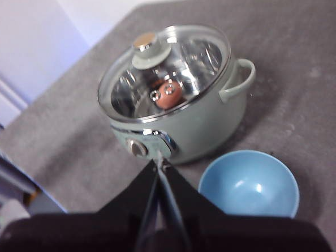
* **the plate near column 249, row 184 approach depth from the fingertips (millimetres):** 186
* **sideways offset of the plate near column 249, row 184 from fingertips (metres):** right by 0.128
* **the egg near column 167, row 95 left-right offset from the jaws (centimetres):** right by 1.6
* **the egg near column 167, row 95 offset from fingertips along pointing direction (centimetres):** 33.0
